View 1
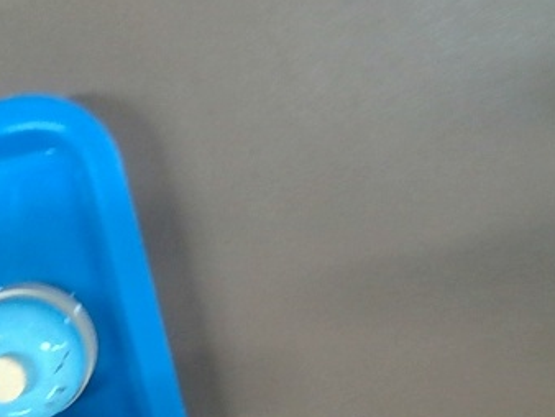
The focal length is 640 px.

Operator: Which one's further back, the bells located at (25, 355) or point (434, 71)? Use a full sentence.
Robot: Between the bells located at (25, 355) and point (434, 71), the greater distance from the camera belongs to point (434, 71).
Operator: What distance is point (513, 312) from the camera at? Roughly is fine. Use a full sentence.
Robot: Along the camera's viewing axis, point (513, 312) is 325mm out.
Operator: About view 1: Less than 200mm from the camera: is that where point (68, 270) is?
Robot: no
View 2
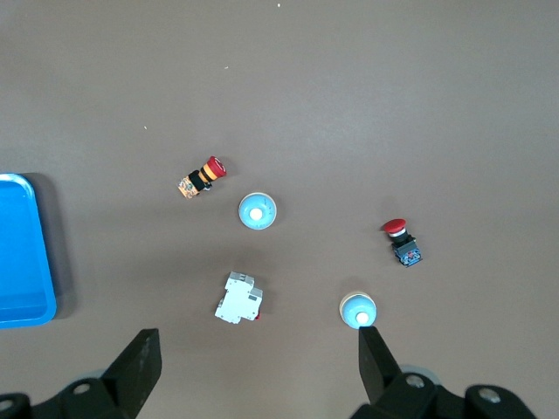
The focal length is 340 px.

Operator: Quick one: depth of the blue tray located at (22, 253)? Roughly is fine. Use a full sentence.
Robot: From the lens, the blue tray located at (22, 253) is about 587mm away.
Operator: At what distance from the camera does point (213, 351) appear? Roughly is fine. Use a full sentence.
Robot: The distance between the lens and point (213, 351) is 625mm.
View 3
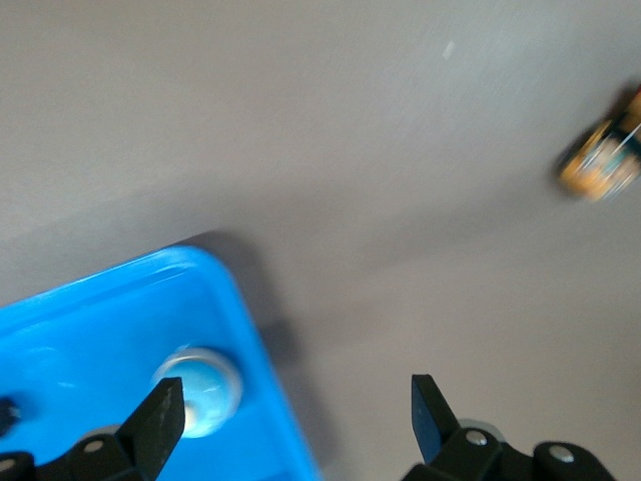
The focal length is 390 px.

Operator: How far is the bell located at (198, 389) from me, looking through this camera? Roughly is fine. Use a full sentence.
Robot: The estimated depth of the bell located at (198, 389) from the camera is 271mm.
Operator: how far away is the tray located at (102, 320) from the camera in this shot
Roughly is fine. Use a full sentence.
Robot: The tray located at (102, 320) is at a depth of 296mm.
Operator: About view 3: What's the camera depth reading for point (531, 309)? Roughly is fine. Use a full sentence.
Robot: In camera coordinates, point (531, 309) has a depth of 290mm.
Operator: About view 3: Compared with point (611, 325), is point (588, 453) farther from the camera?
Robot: no
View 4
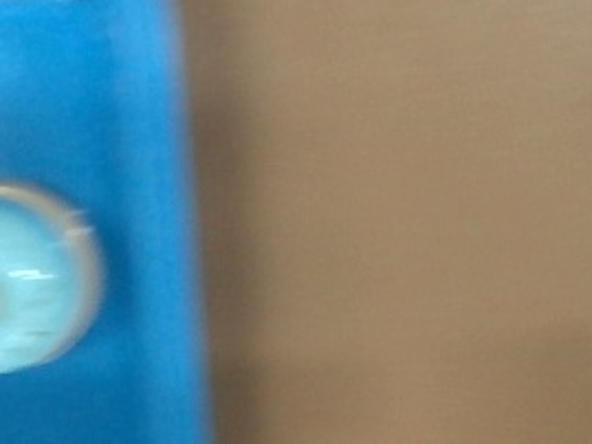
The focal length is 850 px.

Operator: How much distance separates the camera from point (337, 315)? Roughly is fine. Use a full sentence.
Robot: Relative to the camera, point (337, 315) sits at a depth of 305mm.
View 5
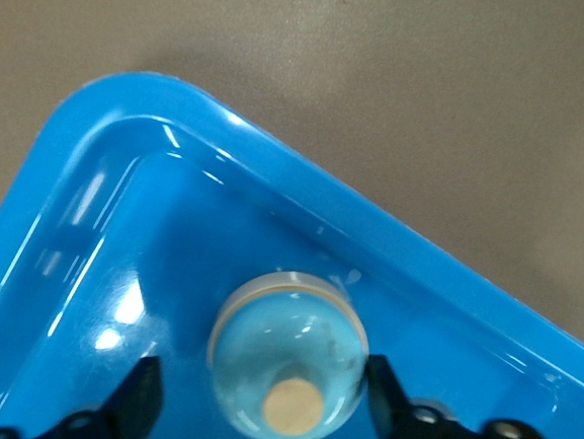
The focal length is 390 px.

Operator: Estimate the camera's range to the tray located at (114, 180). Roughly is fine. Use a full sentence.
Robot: The depth of the tray located at (114, 180) is 143mm.
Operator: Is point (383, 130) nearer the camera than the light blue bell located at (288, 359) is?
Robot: no
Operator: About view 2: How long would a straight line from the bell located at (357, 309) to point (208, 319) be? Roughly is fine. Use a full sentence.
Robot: A string stretched from the bell located at (357, 309) to point (208, 319) would measure 268mm.
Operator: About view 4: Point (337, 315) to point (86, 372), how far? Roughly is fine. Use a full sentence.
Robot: Measured in 3D, the distance from point (337, 315) to point (86, 372) is 92mm.
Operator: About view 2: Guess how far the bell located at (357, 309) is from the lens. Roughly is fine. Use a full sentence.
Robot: The bell located at (357, 309) is at a depth of 585mm.
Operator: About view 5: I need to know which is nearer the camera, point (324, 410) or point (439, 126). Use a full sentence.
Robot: Looking at point (324, 410) and point (439, 126), what sits nearer the lens is point (324, 410).
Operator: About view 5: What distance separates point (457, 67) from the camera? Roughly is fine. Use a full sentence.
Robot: Judging by eye, point (457, 67) is 155mm from the camera.
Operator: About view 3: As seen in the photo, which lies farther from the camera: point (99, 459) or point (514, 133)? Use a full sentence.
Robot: When point (99, 459) and point (514, 133) are compared by camera distance, the farther is point (514, 133).
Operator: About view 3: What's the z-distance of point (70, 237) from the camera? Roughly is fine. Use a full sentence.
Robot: In camera coordinates, point (70, 237) has a depth of 286mm.
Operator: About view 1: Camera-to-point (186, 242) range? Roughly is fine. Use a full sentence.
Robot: Judging by eye, point (186, 242) is 304mm from the camera.
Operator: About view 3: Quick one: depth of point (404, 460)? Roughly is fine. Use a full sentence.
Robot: Looking through the camera, point (404, 460) is about 323mm away.
